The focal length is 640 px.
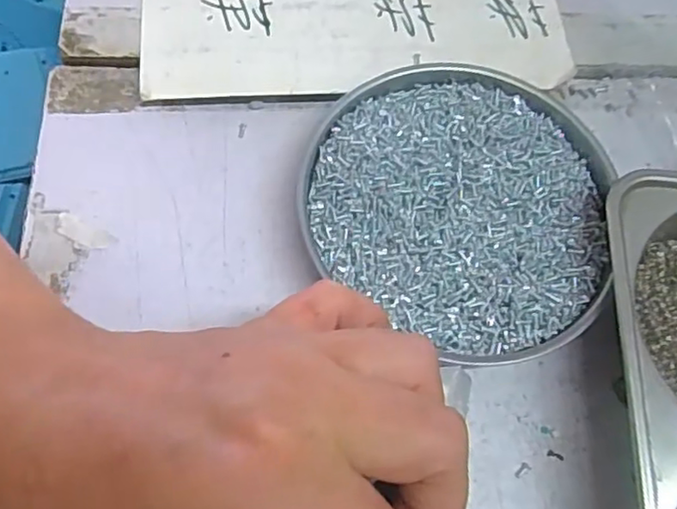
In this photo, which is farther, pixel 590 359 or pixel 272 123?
pixel 272 123

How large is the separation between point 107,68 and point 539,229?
0.215 m

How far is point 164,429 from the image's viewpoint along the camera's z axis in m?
0.145

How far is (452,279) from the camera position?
0.263 meters

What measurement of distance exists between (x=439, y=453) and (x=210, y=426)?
6.1cm

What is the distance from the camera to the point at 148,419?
148 millimetres

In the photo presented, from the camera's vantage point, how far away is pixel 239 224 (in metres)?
0.283

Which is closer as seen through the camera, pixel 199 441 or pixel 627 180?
pixel 199 441

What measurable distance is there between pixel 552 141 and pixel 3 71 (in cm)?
60.5

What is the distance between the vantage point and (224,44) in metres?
0.308

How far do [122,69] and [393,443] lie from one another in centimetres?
23.2

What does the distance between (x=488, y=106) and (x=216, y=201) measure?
131mm

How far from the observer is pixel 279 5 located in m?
0.319

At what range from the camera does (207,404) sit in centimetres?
14.8

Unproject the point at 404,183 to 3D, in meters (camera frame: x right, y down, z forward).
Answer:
(0.029, -0.031, 0.276)

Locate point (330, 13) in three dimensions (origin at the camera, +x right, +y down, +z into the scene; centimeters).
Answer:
(-0.4, -12.2, 32.2)

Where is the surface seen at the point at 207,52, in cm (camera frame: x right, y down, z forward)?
(-6.3, -9.7, 30.5)

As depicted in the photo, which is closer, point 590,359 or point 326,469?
point 326,469

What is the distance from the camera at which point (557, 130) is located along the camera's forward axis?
29.0 centimetres

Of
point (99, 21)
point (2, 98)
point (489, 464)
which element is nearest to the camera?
point (489, 464)

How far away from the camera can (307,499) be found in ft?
0.463

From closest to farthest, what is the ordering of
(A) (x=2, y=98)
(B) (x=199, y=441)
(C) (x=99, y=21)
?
(B) (x=199, y=441) < (C) (x=99, y=21) < (A) (x=2, y=98)

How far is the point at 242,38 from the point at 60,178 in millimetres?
108
